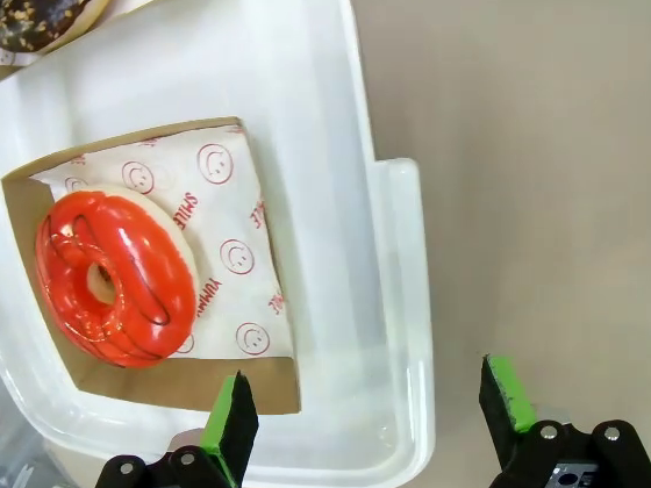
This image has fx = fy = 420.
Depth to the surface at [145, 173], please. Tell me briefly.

The surface at [145, 173] sits about 18.7 cm away.

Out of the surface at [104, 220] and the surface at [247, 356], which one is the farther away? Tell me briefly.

It's the surface at [247, 356].

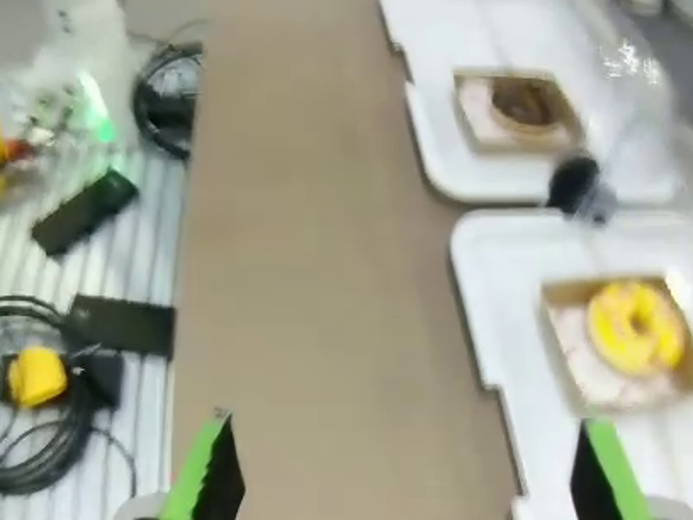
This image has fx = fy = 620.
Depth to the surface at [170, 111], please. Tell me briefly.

The surface at [170, 111] sits about 87.8 cm away.

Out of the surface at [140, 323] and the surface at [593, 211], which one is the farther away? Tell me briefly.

It's the surface at [140, 323].

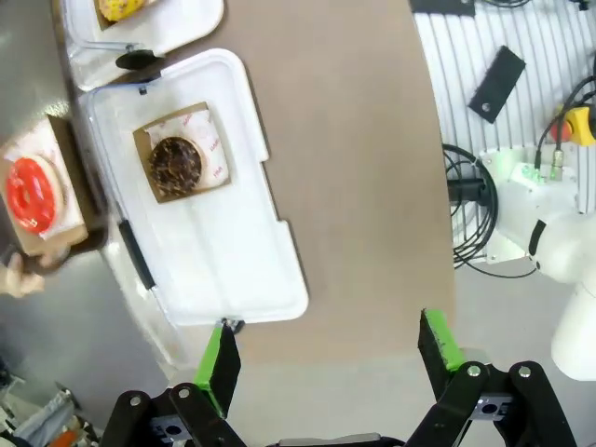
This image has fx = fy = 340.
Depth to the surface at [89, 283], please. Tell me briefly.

The surface at [89, 283] sits about 195.5 cm away.

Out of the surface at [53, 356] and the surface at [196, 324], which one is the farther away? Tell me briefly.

It's the surface at [53, 356].

